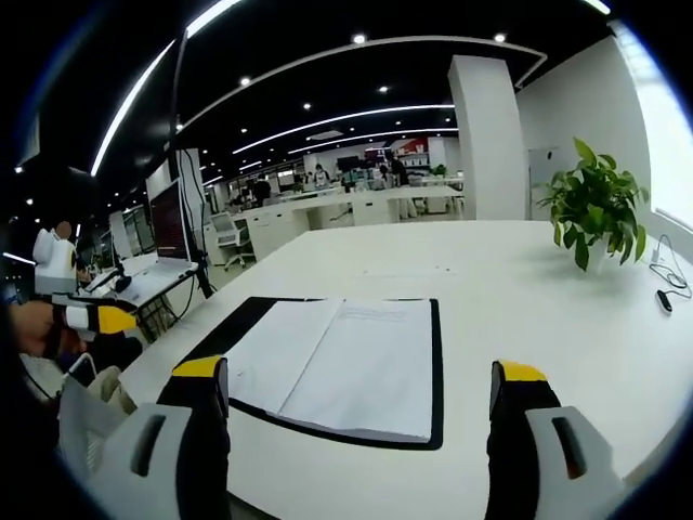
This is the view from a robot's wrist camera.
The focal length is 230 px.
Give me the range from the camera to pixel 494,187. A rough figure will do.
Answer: 2.3 m
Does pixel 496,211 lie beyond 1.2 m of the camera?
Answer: Yep
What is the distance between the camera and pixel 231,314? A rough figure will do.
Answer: 0.5 m
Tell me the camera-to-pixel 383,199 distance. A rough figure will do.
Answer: 2.4 m
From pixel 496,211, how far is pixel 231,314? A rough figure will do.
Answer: 2.9 m
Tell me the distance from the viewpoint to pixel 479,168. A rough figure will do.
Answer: 2.2 m
